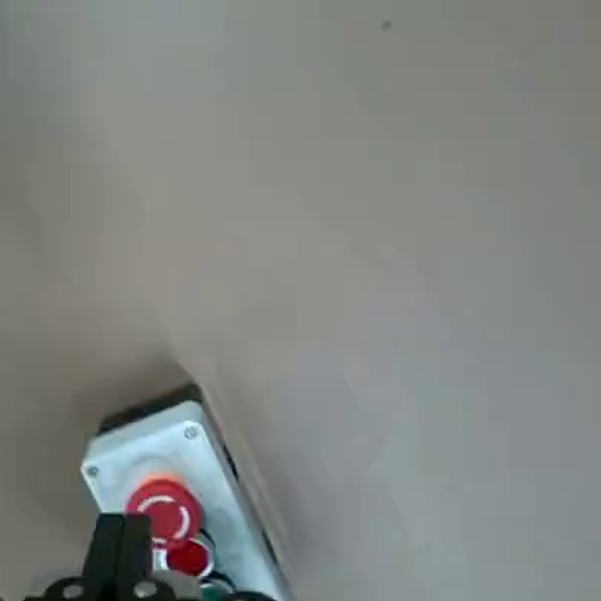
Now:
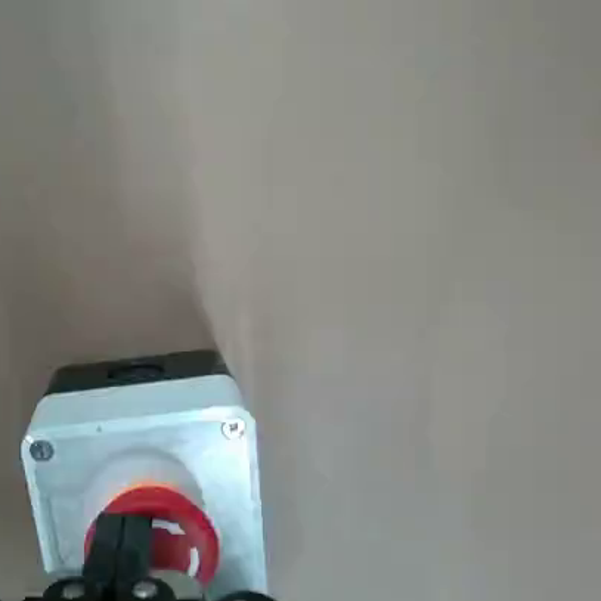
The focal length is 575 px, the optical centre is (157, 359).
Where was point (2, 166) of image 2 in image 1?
[35, 312]
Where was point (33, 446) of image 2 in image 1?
[87, 469]
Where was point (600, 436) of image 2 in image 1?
[474, 371]
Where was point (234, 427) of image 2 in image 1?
[191, 431]
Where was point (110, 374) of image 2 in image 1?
[129, 416]
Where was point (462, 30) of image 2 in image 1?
[278, 156]
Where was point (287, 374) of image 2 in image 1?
[243, 386]
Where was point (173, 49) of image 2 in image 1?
[112, 220]
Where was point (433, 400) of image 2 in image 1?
[346, 378]
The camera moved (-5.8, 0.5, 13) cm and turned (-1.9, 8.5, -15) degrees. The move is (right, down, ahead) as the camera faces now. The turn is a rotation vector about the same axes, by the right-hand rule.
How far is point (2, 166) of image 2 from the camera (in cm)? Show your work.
Same point in image 1: (35, 312)
Lens distortion: small
With the camera's turn undone = (35, 312) rotated by (1.9, -8.5, 15) degrees = (-37, 248)
Shift in y = 248 - 166 = 82 px
Pixels from centre = 248 - 359 = -111 px
Depth = (focal length * move down - pixels from centre * move ahead) / shift = (575 * 0.5 - (-111) * 13) / 82 = (287.5 - (-1443)) / 82 = 1730.5 / 82 = 21.1 cm
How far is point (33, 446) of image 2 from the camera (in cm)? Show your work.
Same point in image 1: (87, 469)
Lens distortion: small
With the camera's turn undone = (87, 469) rotated by (1.9, -8.5, 15) degrees = (-25, 419)
Shift in x = -25 - 33 = -58 px
Pixels from centre = -25 - 157 = -182 px
Depth = (focal length * move right - pixels from centre * move ahead) / shift = (575 * (-5.8) - (-182) * 13) / (-58) = (-3335 - (-2366)) / (-58) = -969 / (-58) = 16.7 cm
